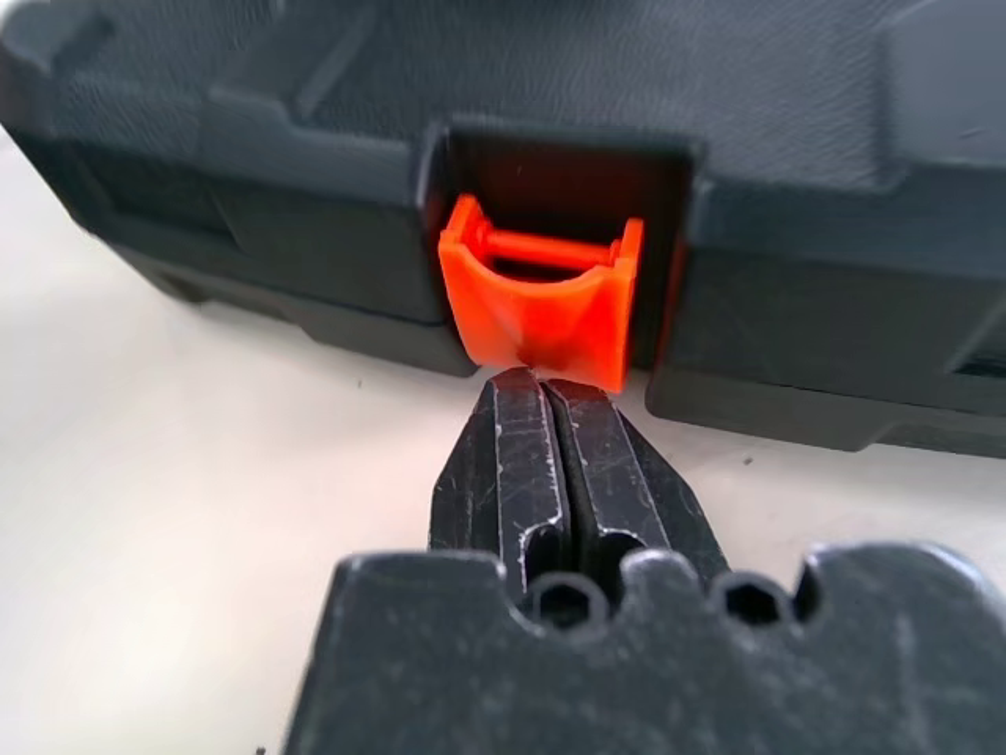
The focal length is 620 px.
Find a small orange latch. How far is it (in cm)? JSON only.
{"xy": [543, 299], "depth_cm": 7.5}
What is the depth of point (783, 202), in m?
0.068
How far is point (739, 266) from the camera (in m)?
0.072
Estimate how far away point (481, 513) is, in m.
0.063
